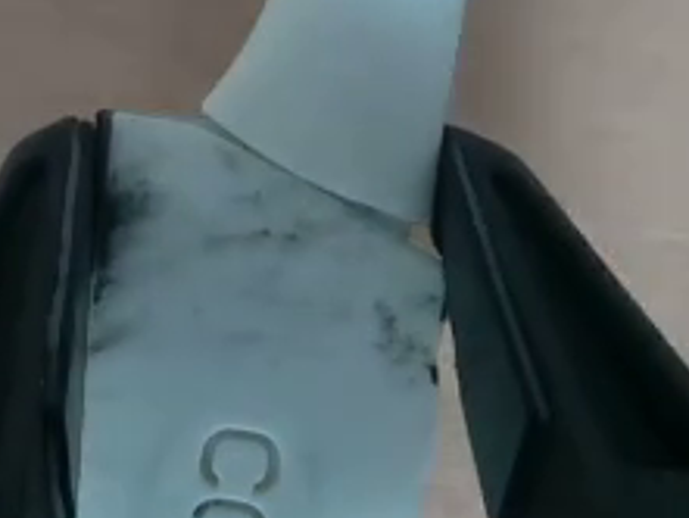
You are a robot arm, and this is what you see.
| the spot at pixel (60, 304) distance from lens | 3.7 inches |
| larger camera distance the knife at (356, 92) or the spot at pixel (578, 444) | the knife at (356, 92) |
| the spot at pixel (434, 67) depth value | 4.8 inches |
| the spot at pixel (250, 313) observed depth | 4.7 inches |
